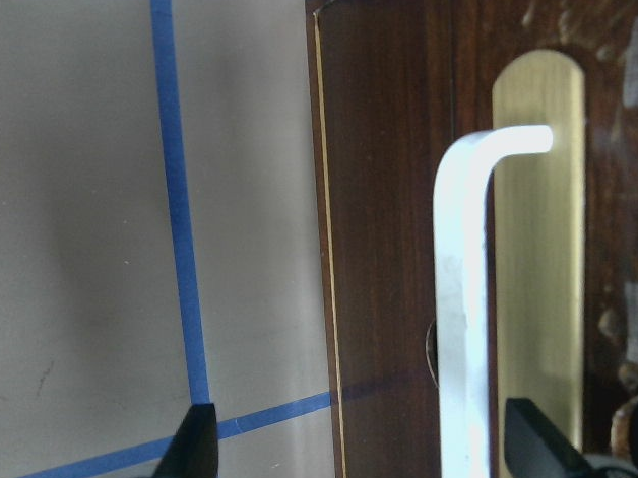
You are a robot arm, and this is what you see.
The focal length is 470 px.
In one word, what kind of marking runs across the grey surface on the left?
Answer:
Lines
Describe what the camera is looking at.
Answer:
The camera looks closely at a dark brown panel with a pale bar-shaped handle and a tan backing plate on it. To the left is a plain grey surface with blue lines across it. Dark gripper tips show along the bottom edge.
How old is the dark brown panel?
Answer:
The photo can't show how old the panel is.
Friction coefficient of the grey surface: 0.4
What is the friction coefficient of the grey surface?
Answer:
The grey surface has a friction coefficient of 0.4.
Checking: how far is pixel (285, 151) from my camera right now?
Answer:
26.7 cm
Estimate the distance that separates pixel (574, 223) and the white bar handle at (463, 300).
Answer:
3.7 cm
How far off is the white bar handle at (463, 300) from whoever took this picture?
Answer:
12.7 cm
